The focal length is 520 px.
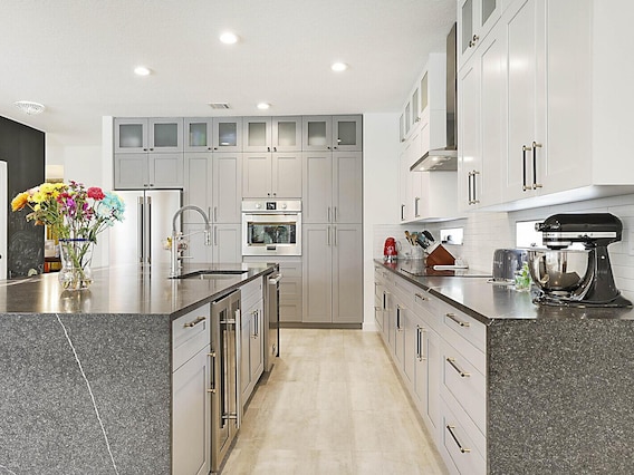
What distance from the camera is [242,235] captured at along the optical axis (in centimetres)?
633

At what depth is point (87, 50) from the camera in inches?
161

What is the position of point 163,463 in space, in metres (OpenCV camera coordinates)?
(-0.49, 0.72, 1.65)

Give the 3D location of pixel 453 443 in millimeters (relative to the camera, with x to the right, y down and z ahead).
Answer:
(563, 848, 2132)

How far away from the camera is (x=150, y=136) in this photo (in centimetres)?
642

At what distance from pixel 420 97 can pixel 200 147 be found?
300 cm

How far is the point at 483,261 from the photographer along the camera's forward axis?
3.97 meters

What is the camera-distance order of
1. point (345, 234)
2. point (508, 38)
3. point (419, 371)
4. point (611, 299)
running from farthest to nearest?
point (345, 234) → point (419, 371) → point (508, 38) → point (611, 299)

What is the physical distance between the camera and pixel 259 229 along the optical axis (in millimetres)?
6327

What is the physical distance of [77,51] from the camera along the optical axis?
13.6 feet

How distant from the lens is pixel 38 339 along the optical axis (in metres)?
1.69

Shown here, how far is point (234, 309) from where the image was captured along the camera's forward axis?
2650mm

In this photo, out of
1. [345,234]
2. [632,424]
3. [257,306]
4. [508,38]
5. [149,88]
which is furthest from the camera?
[345,234]

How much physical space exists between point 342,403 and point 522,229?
1614mm

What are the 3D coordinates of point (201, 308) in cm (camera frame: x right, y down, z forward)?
(-46, 29, 209)

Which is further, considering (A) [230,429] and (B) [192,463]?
(A) [230,429]

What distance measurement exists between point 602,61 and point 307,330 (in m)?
5.02

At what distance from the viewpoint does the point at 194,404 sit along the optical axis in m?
1.97

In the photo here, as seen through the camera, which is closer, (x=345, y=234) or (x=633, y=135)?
(x=633, y=135)

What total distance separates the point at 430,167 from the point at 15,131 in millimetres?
5320

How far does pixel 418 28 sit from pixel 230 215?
11.3ft

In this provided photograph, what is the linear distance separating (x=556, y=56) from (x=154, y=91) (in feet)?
14.3

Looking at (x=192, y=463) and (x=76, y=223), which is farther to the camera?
(x=76, y=223)
